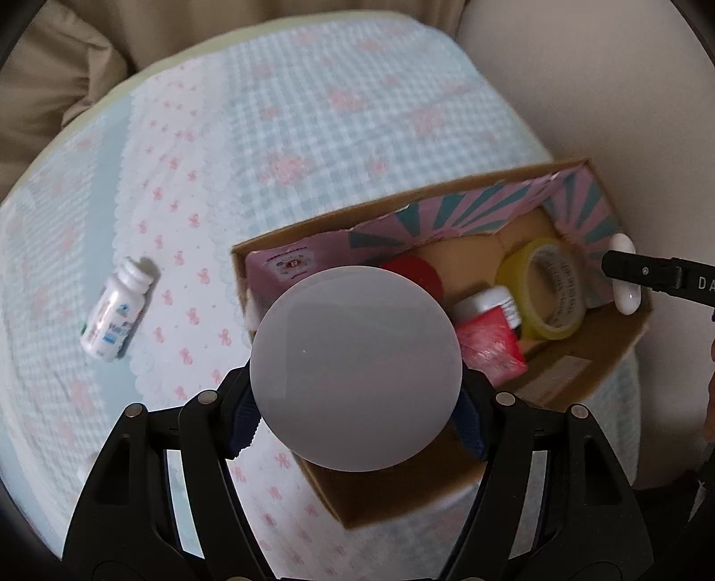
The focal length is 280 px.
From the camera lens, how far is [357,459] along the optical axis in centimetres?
6.8

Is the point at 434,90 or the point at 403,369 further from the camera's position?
the point at 434,90

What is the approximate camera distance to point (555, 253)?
217mm

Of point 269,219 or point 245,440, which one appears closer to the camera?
point 245,440

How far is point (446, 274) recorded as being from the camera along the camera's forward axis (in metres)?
0.24

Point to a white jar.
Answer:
(492,299)

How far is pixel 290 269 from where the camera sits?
0.18 m

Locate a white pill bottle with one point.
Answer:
(114, 313)

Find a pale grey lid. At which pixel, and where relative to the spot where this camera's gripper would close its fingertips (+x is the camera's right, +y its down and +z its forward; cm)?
[355,369], offset (-0.1, -0.9, -5.9)

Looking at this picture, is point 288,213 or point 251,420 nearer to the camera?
point 251,420

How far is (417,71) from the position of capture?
12.37 inches

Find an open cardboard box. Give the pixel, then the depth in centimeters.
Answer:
(581, 371), 14.8 centimeters

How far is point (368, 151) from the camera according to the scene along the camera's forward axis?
267 mm

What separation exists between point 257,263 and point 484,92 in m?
0.39

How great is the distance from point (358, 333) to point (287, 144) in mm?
258

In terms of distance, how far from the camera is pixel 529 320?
19.6cm

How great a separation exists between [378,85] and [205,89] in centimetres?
25.1

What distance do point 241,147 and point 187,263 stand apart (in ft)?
0.45

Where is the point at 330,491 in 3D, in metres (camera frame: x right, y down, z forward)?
(-0.015, 0.116, 0.113)

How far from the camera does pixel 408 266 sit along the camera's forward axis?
0.647 feet

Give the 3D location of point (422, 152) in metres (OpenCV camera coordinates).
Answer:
(0.068, -0.132, 0.272)

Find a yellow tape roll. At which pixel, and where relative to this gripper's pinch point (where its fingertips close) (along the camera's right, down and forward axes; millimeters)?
(543, 291), offset (192, -17, 108)
